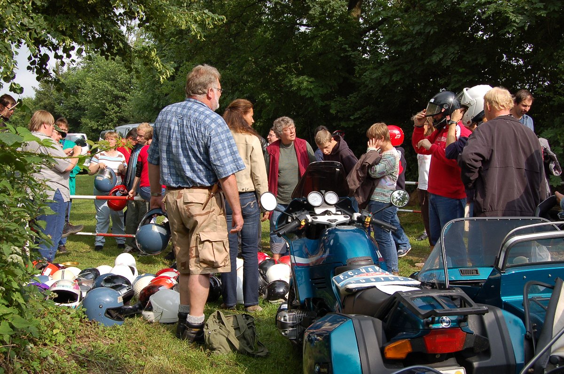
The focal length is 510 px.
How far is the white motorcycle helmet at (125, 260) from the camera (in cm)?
626.6
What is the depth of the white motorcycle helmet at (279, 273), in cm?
551.2
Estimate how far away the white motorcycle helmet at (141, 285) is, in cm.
526.2
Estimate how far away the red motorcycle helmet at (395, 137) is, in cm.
784.8
